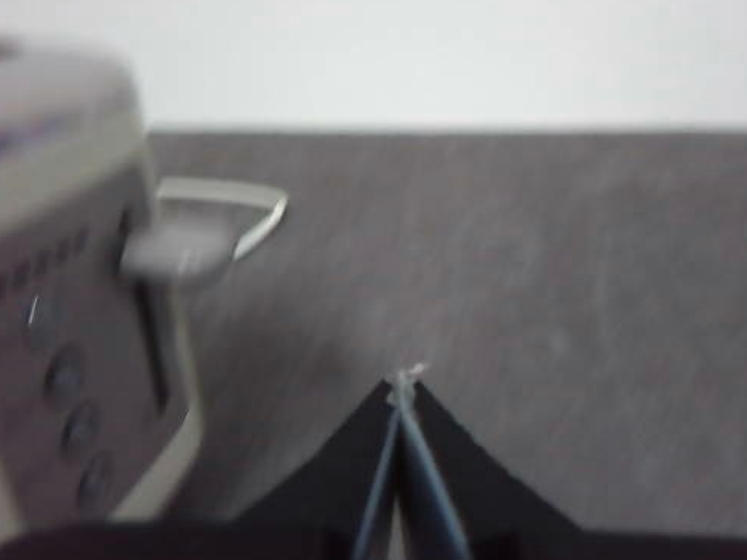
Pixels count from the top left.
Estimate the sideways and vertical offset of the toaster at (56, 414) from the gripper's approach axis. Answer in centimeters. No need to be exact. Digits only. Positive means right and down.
[-10, 4]
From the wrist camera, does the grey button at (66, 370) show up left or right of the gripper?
left
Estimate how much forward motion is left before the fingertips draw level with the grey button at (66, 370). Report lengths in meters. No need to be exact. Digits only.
0.06
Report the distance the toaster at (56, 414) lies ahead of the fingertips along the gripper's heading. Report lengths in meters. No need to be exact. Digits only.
0.05
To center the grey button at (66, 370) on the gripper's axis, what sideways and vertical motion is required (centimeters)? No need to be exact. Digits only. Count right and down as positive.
[-10, 3]
